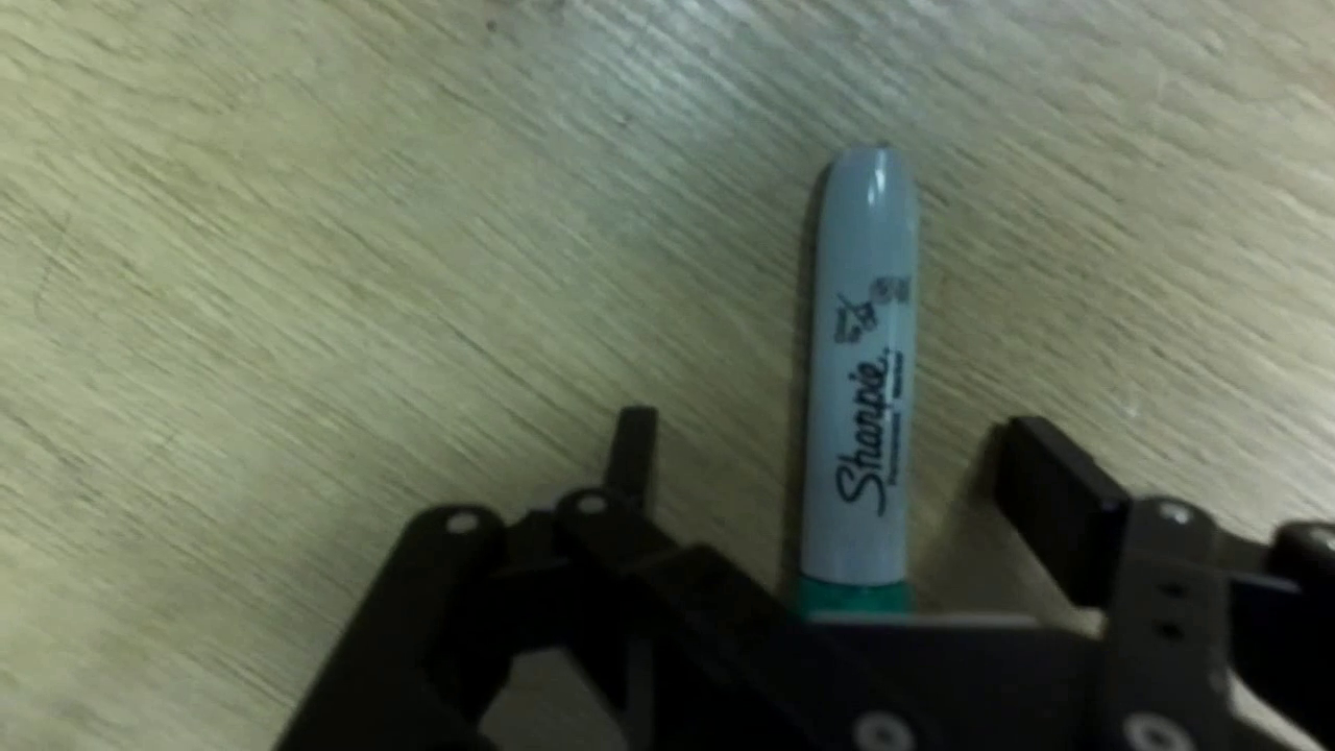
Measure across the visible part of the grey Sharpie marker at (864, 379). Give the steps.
True size: about 2.1 cm
Edge pixels: (807, 378), (912, 381)
Apparent size = sqrt((912 - 807)^2 + (381 - 378)^2) = 105 px
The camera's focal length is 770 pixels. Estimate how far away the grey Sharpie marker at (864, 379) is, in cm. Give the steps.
Depth = focal length * true size / apparent size = 770 * 2.1 / 105 = 15.4 cm
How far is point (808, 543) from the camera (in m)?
0.16
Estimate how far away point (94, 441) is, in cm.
16.6
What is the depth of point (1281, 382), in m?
0.17
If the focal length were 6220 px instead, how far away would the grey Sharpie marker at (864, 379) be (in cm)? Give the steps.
Depth = focal length * true size / apparent size = 6220 * 2.1 / 105 = 124.4 cm
